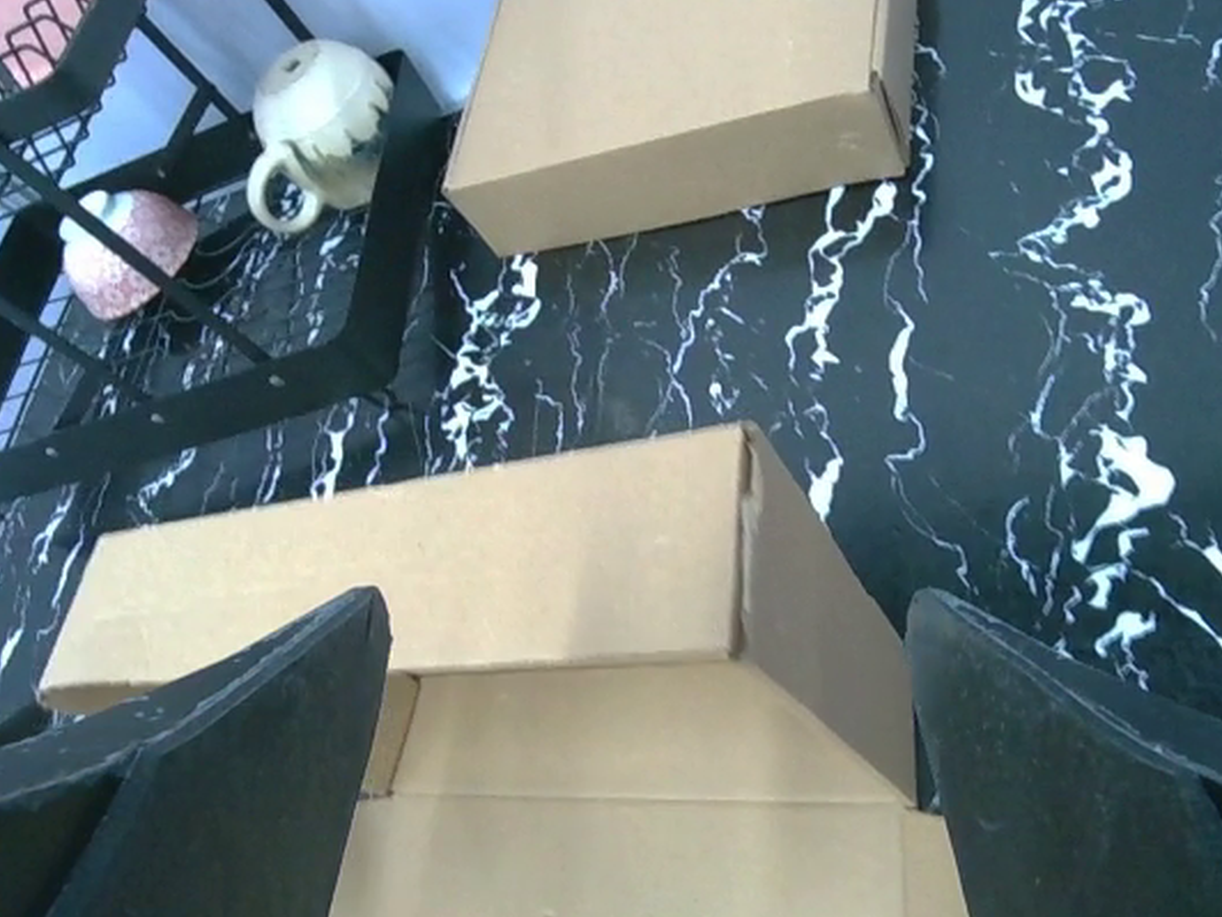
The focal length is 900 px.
If an object sitting exactly at the photo's centre swapped places with the mug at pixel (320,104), which way would that object move, right or left?
=> Left
Panning which way, left or right, would be a mistake if you want the mug centred in the shot?
=> Right
